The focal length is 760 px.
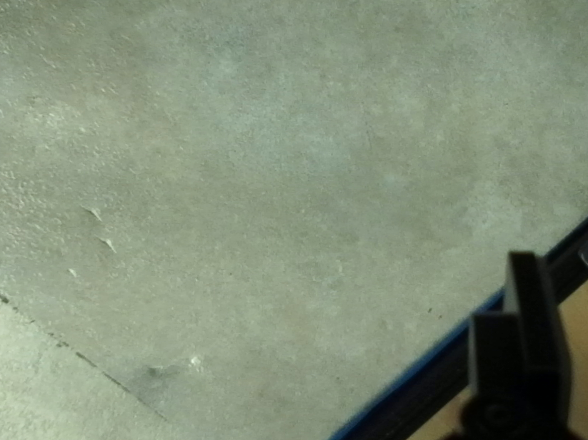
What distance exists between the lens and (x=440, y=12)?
360 mm

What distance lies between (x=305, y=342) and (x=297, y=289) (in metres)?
0.03

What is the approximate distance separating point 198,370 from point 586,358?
0.22m

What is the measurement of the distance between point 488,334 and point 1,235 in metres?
0.29

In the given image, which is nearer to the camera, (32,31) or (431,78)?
(32,31)

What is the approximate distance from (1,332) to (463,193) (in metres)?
0.23

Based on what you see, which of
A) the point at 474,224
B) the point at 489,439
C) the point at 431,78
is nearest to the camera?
the point at 489,439

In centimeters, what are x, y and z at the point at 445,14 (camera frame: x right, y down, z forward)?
(7.2, -9.8, 36.1)

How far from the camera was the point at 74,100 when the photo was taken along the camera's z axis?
0.35 meters

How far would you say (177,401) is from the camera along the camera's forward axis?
0.41 m

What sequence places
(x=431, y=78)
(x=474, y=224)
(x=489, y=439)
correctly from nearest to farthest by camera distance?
1. (x=489, y=439)
2. (x=431, y=78)
3. (x=474, y=224)

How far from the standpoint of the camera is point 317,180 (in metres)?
0.38

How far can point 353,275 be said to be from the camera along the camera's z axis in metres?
0.40

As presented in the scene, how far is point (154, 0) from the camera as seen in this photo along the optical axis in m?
0.35

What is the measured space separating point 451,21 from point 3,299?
24.6 centimetres

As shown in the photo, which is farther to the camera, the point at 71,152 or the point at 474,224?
the point at 474,224

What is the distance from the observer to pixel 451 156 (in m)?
0.38

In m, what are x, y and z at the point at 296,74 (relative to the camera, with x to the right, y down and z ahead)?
(0.003, -0.067, 0.362)

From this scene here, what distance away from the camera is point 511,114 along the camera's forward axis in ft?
1.24

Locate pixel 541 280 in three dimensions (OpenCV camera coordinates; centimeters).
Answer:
(4.3, 1.1, 12.8)

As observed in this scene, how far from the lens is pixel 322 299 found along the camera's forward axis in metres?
0.40

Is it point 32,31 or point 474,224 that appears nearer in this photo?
point 32,31

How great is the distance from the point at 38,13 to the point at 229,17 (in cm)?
7.7
